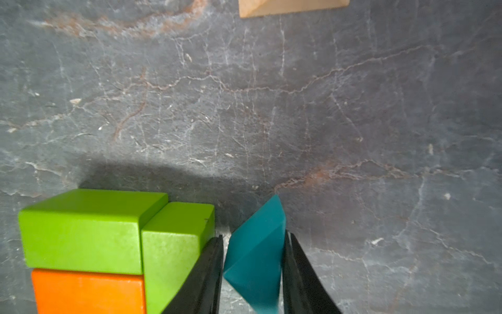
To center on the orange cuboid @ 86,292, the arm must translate left.
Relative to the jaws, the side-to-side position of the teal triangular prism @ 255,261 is 1 mm left.
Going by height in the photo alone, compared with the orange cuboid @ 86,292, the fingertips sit higher.
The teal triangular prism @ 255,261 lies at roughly 87 mm from the camera.
